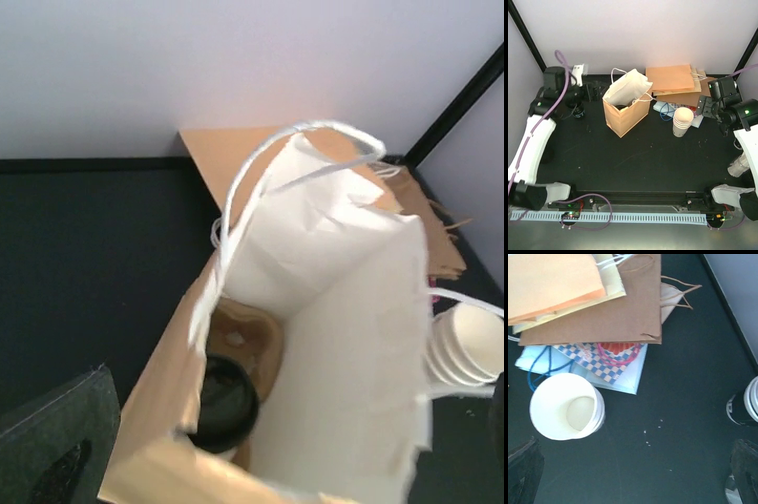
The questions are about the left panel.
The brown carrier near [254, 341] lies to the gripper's left.
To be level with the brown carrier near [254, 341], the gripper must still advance 30.5 centimeters.
